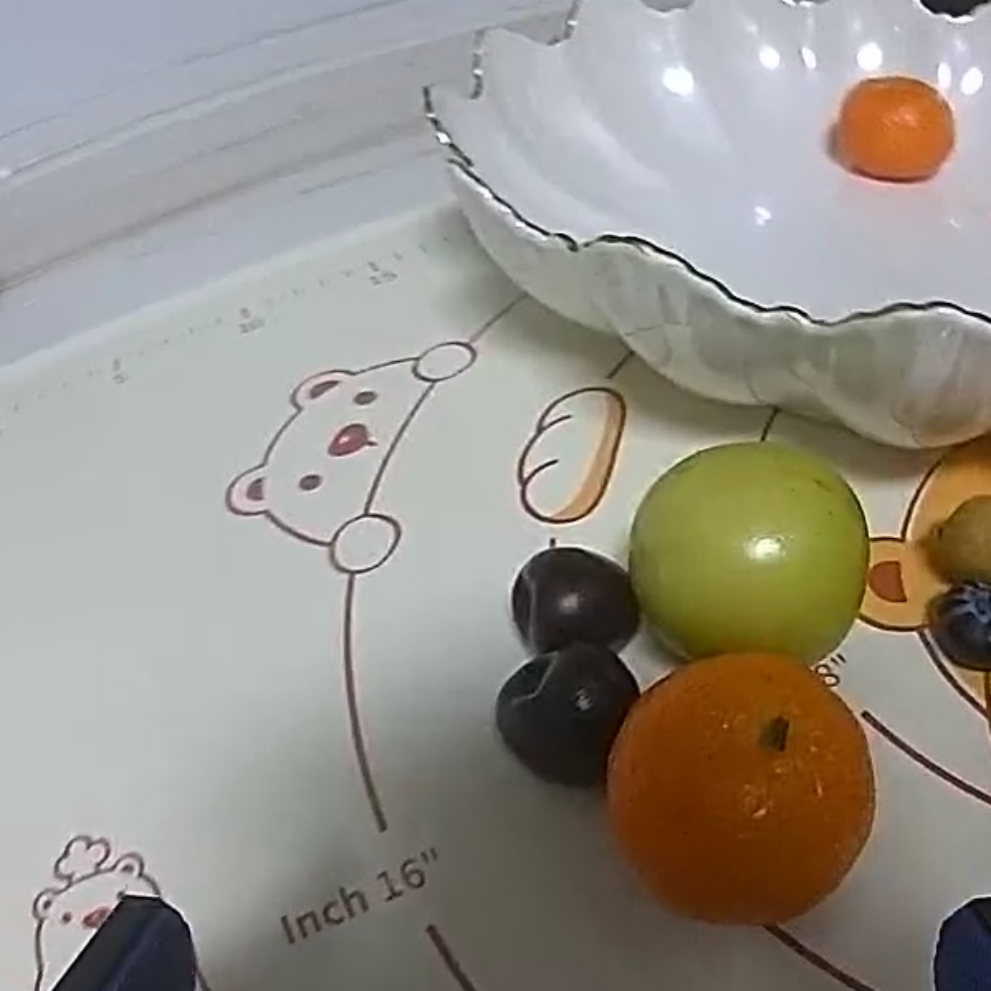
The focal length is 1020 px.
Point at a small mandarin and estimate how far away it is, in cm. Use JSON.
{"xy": [894, 129], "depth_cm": 33.0}
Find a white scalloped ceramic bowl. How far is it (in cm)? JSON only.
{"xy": [660, 300], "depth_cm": 20.8}
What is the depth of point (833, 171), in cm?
35.5
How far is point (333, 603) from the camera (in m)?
0.242
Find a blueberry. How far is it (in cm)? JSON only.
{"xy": [983, 622], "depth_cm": 20.5}
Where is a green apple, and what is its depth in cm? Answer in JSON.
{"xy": [750, 546], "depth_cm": 18.7}
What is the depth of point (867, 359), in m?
0.196
